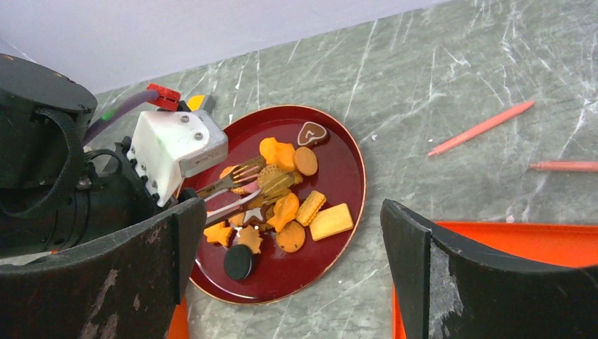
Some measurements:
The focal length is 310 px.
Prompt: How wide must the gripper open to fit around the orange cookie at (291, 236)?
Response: ~1.6 in

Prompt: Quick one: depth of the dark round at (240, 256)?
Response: ~15.8 in

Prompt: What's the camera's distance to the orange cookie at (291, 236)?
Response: ~15.8 in

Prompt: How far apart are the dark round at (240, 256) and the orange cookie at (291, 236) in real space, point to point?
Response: ~2.9 in

